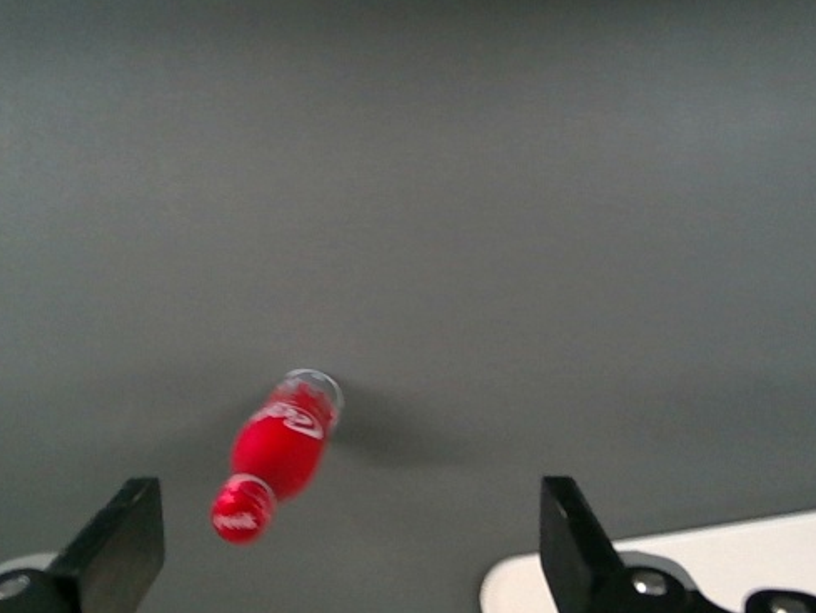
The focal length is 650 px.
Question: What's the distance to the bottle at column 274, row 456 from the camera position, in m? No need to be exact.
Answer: 0.37 m

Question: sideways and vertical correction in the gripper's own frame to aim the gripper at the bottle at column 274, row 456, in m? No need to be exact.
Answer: 0.05 m to the left, then 0.08 m down

